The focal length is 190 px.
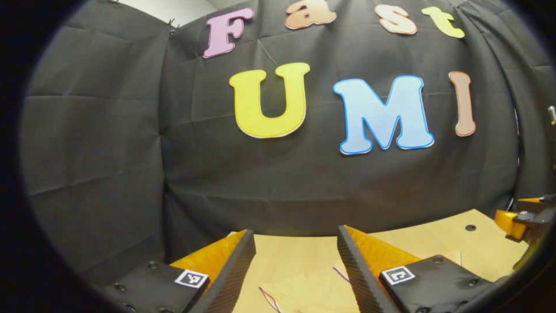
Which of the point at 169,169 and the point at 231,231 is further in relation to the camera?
the point at 169,169

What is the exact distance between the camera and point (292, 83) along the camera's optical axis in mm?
761

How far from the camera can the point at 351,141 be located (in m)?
0.689

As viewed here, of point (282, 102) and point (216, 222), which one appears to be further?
point (216, 222)

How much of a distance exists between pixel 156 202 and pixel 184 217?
194mm

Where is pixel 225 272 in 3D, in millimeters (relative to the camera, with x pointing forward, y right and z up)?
(85, -32, -76)

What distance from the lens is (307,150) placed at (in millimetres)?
740

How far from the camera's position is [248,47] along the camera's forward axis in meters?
0.824

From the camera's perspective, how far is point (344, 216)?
69.0 centimetres

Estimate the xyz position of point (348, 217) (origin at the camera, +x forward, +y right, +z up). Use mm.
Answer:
(685, 282, -290)

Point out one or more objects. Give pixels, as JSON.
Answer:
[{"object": "wooden table", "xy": [468, 243]}]

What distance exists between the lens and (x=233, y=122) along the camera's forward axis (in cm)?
83.3

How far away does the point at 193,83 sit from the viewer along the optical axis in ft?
2.994

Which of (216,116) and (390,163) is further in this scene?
(216,116)

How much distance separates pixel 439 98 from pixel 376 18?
0.578m

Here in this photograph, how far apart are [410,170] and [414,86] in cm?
41.1

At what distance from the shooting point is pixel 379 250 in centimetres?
9.4

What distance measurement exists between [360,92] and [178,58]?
1.153 m
